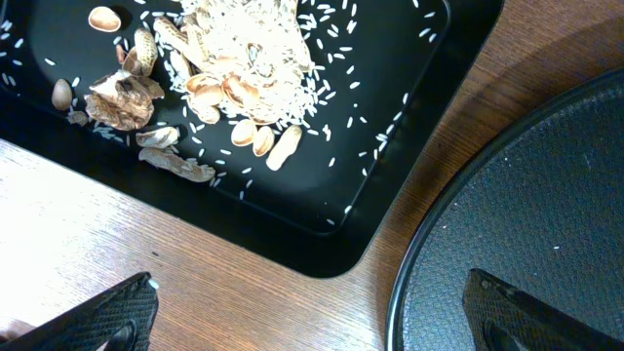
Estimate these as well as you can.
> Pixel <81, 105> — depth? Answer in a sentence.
The camera depth at pixel <81, 105> is 205 millimeters.
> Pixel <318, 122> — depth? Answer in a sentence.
The camera depth at pixel <318, 122> is 202 millimeters.
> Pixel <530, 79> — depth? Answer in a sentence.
The camera depth at pixel <530, 79> is 193 millimeters.
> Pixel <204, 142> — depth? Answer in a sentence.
The camera depth at pixel <204, 142> is 207 millimeters.
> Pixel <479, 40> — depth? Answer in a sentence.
The camera depth at pixel <479, 40> is 153 millimeters.
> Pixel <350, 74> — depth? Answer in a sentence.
The camera depth at pixel <350, 74> is 194 millimeters.
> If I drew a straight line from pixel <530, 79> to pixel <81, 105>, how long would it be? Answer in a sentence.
The estimated distance from pixel <81, 105> to pixel <530, 79> is 286 millimeters.
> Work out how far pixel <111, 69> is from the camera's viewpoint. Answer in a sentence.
The distance between the camera and pixel <111, 69> comes out to 198 millimeters.
